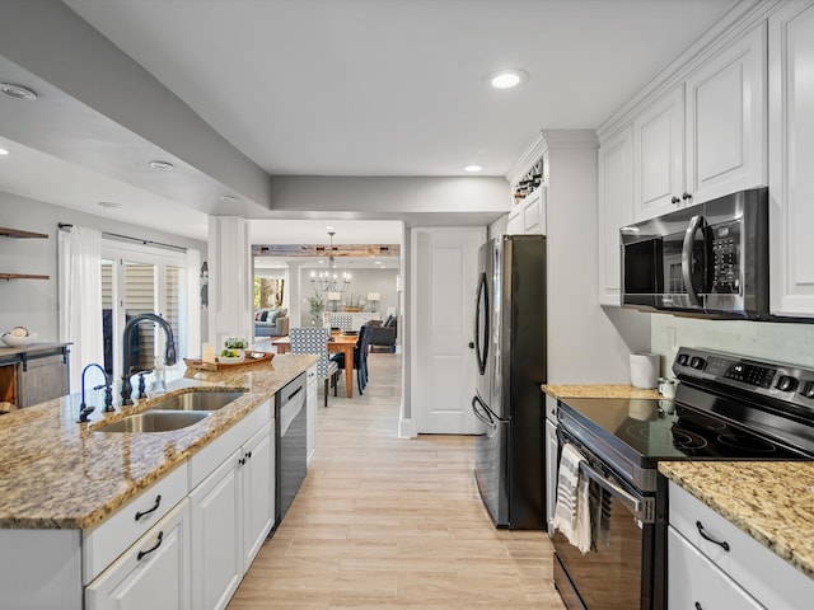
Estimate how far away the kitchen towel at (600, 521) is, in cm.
167.4
